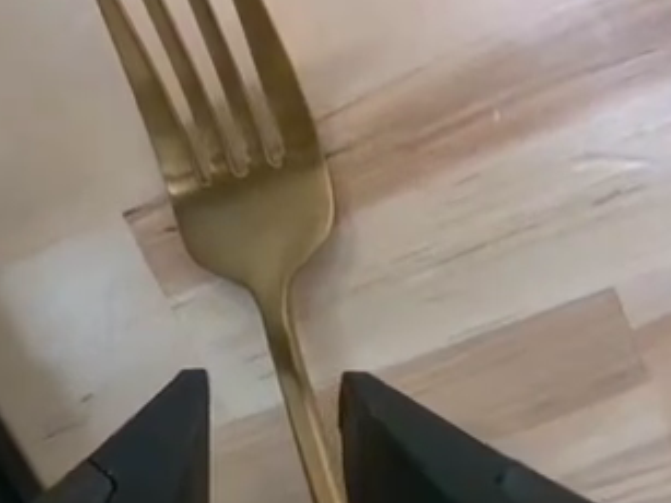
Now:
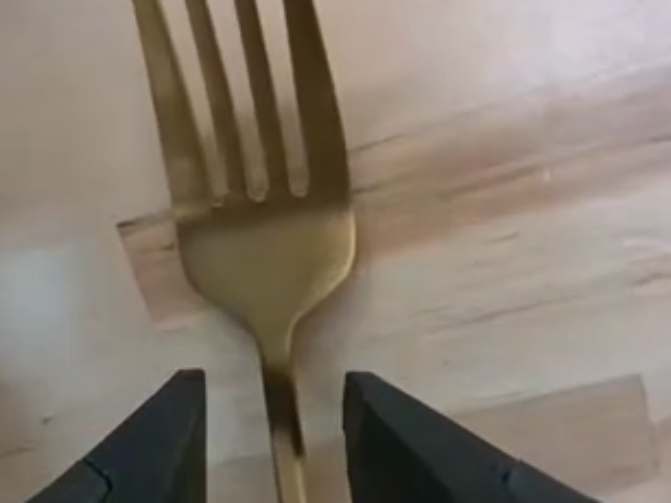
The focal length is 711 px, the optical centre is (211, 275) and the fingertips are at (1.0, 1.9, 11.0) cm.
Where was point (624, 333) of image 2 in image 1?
[592, 251]
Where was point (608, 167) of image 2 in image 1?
[552, 101]
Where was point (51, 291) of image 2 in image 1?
[74, 281]
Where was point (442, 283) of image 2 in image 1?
[418, 227]
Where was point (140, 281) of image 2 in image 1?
[150, 261]
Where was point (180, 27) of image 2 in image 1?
[148, 34]
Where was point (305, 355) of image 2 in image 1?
[302, 308]
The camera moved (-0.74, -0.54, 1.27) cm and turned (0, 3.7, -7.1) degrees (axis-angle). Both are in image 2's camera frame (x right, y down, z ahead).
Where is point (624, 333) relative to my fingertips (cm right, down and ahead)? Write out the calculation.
Same point in image 1: (592, 251)
Lens distortion: small
With the camera's turn undone = (592, 251) rotated by (0, -3.7, 7.1) degrees = (535, 295)
Shift in x = 535 - 624 = -89 px
Pixels from centre = 535 - 211 = 324 px
Depth = (focal length * move right - pixels from centre * move ahead) / shift = (711 * (-0.74) - 324 * 1.27) / (-89) = (-526.14 - 411.48) / (-89) = -937.62 / (-89) = 10.5 cm
Right of the camera = (x - centre x) * depth / focal length = (624 - 211) * 10.5 / 711 = 6.1 cm
Down from the camera = (y - centre y) * depth / focal length = (333 - 275) * 10.5 / 711 = 0.9 cm
Offset = (right, down, depth) - fingertips = (6.1, 0.9, 10.5) - (1.0, 1.9, 11.0) = (5.1, -1.0, -0.5) cm
Between the fingers? no
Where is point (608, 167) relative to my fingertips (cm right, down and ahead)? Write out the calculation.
Same point in image 1: (552, 101)
Lens distortion: small
With the camera's turn undone = (552, 101) rotated by (0, -3.7, 7.1) degrees = (515, 145)
Shift in x = 515 - 608 = -93 px
Pixels from centre = 515 - 211 = 304 px
Depth = (focal length * move right - pixels from centre * move ahead) / shift = (711 * (-0.74) - 304 * 1.27) / (-93) = (-526.14 - 386.08) / (-93) = -912.22 / (-93) = 9.8 cm
Right of the camera = (x - centre x) * depth / focal length = (608 - 211) * 9.8 / 711 = 5.5 cm
Down from the camera = (y - centre y) * depth / focal length = (167 - 275) * 9.8 / 711 = -1.5 cm
Offset = (right, down, depth) - fingertips = (5.5, -1.5, 9.8) - (1.0, 1.9, 11.0) = (4.5, -3.4, -1.2) cm
Between the fingers? no
